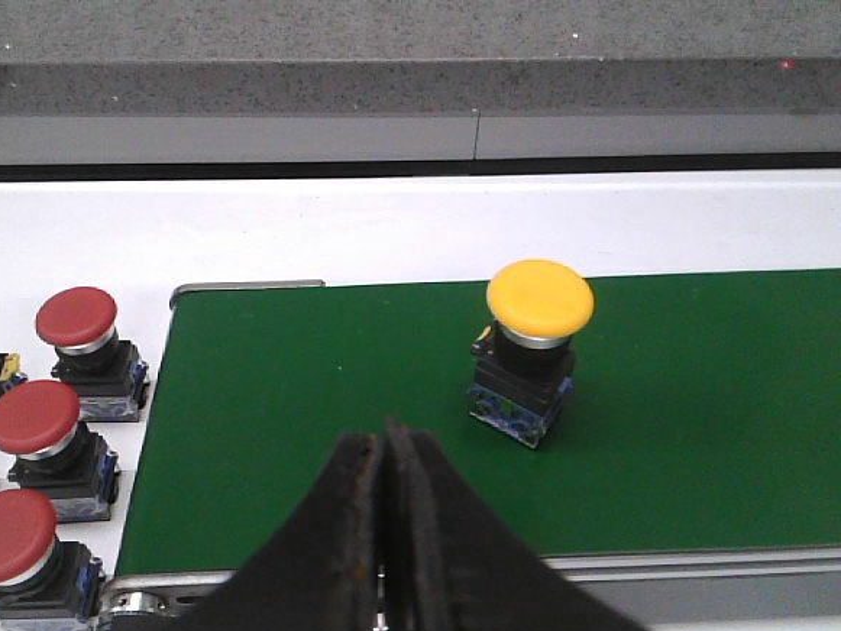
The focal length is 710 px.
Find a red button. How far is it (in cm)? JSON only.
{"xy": [3, 536], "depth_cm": 27.0}
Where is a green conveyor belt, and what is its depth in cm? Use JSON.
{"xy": [694, 440], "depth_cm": 30.0}
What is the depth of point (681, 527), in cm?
27.4
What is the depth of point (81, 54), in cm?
48.0
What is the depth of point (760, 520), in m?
0.276
